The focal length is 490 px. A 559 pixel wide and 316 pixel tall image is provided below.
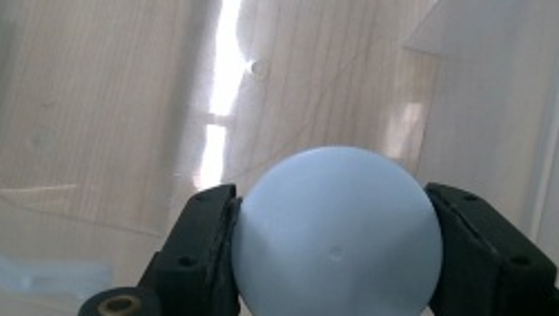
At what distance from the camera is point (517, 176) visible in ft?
0.607

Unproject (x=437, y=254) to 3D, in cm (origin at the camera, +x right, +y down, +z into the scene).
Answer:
(2.9, 1.8, 8.8)

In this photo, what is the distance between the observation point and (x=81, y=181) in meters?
0.188

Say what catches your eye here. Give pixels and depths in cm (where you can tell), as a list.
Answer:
- clear plastic box (85, 96)
- pale blue ball (337, 252): 8.4 cm

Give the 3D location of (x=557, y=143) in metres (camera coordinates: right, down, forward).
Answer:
(0.107, -0.005, 0.185)

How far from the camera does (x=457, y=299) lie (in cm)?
8.2

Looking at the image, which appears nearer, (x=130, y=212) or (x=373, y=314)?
(x=373, y=314)

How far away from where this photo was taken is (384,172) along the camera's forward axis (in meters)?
0.090

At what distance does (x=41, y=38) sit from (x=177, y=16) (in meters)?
0.054

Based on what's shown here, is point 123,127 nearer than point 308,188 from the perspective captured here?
No

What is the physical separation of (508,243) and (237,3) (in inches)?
5.73

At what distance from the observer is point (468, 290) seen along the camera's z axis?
78mm

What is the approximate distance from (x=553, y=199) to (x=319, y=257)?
14.0 cm

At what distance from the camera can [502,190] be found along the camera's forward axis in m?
0.185

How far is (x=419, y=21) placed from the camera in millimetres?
188

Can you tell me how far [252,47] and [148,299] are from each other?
136mm

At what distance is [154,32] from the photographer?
190 mm
